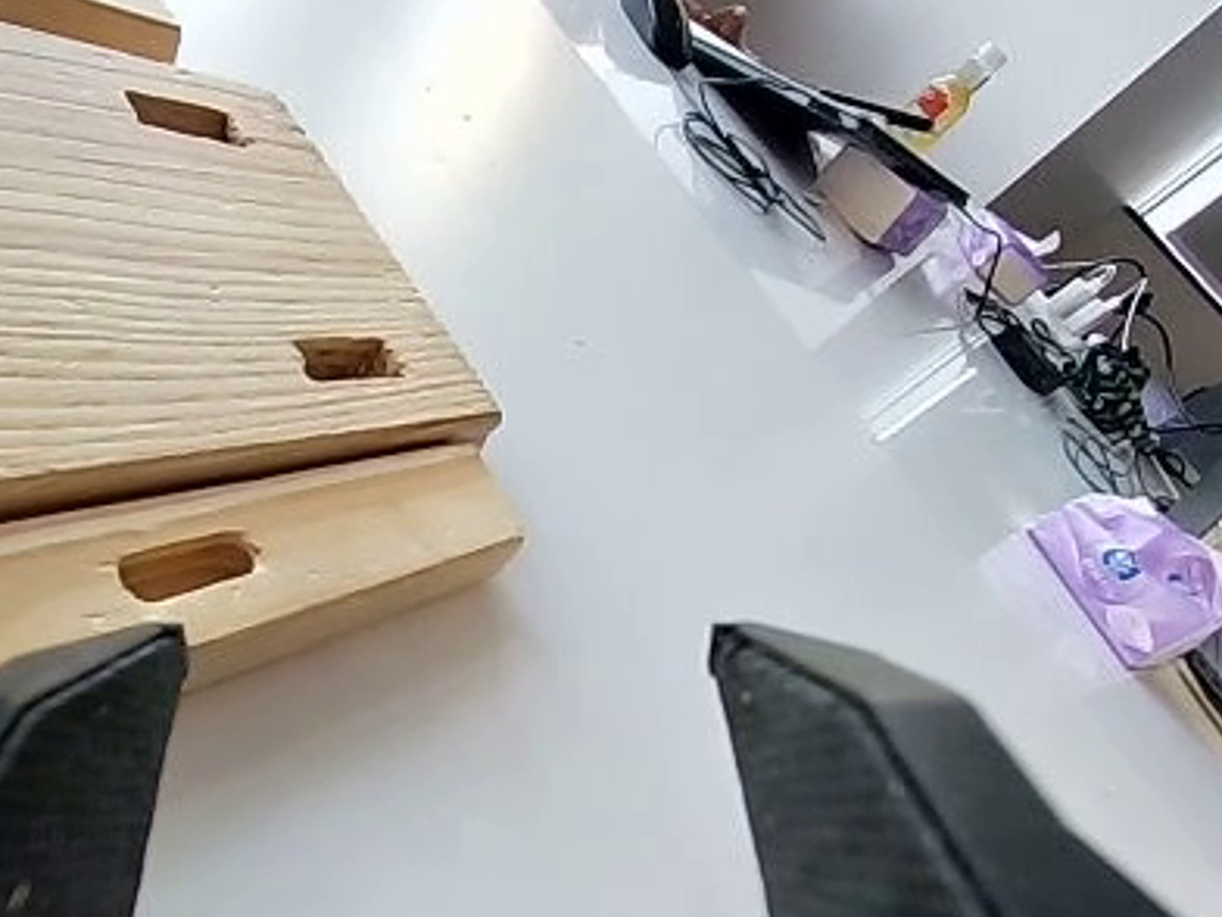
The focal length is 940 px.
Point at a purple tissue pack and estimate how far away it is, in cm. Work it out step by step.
Position in the image: (1145, 581)
Edges: (1092, 498), (1201, 641)
Span in pixels = √((1201 - 1092)² + (641 - 498)²) = 180 px
True span ≈ 11.8 cm
Distance from the camera = focal length · true span / span in pixels = 940 · 11.8 / 180 = 61.6 cm
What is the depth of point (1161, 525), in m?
0.65
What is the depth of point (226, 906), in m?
0.17
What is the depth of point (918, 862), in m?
0.06
